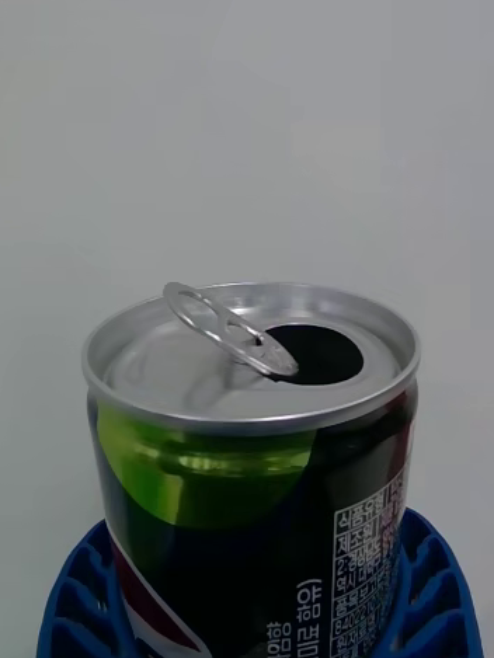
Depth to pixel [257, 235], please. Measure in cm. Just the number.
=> 19.1
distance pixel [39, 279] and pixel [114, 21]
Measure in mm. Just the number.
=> 79
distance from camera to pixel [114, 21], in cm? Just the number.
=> 15.7
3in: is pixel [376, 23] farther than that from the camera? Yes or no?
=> Yes
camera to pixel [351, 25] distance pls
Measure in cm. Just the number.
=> 17.5
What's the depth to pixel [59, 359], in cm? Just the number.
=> 18.8
